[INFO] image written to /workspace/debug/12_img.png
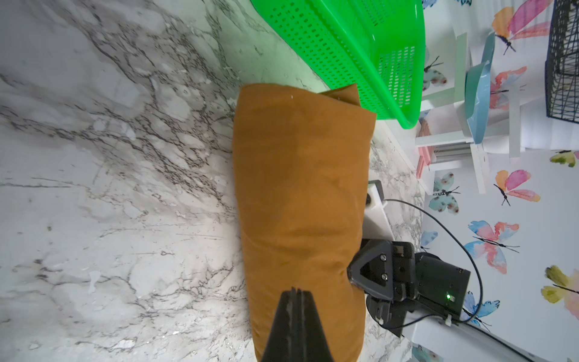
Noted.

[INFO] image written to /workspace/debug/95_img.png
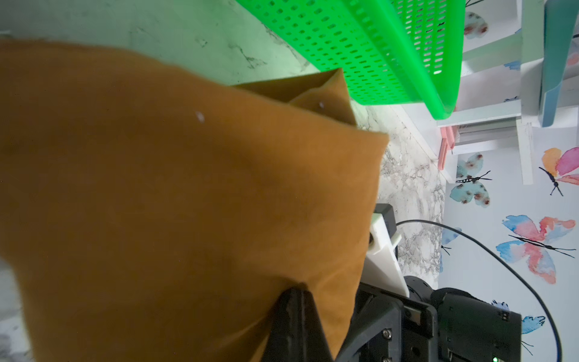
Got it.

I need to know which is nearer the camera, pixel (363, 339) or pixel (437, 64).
pixel (363, 339)
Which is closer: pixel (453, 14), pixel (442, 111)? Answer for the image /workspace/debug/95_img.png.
pixel (442, 111)
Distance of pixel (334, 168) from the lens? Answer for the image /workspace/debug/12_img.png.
16.7 cm
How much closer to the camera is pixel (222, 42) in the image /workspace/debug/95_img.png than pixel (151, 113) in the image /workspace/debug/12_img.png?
3.4 cm
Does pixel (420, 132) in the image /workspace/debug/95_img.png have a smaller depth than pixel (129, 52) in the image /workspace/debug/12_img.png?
no
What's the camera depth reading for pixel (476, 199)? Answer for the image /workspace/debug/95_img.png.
60.5 cm
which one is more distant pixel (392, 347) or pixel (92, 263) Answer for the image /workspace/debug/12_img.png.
pixel (392, 347)
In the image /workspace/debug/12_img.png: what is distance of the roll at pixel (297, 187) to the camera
16.6 cm
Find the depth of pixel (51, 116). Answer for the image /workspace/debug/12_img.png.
14.1 cm
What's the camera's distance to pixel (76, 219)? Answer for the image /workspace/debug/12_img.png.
14.9 cm
